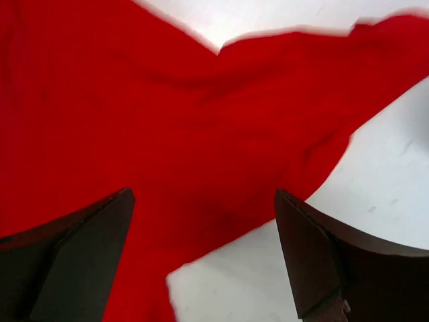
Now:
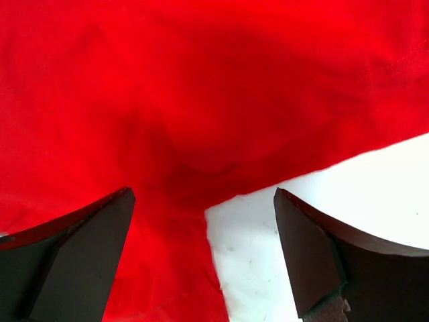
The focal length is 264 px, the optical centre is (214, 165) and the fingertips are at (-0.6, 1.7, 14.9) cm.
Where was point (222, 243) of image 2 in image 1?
[181, 304]
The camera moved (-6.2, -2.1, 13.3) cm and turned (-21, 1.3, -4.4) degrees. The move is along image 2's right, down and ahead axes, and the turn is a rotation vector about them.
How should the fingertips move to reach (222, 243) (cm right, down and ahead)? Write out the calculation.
In image 1: (181, 304)
Lens distortion: small
Without the rotation = (181, 304) rotated by (21, -1.3, 4.4) degrees = (173, 194)
Parallax in x = 173 − 222 = -49 px
Pixels from centre = 173 − 214 = -41 px
Depth = (focal length × move right − pixels from centre × move ahead) / parallax = (264 × (-6.2) − (-41) × 13.3) / (-49) = (-1636.8 − (-545.3)) / (-49) = -1091.5 / (-49) = 22.3 cm
Right of the camera = (x − centre x) × depth / focal length = (222 − 214) × 22.3 / 264 = 0.7 cm
Down from the camera = (y − centre y) × depth / focal length = (243 − 165) × 22.3 / 264 = 6.6 cm
From the fingertips = (right, down, depth) − fingertips = (0.7, 6.6, 22.3) − (-0.6, 1.7, 14.9) = (1.3, 4.9, 7.4) cm
Is that point where the fingertips would close? no
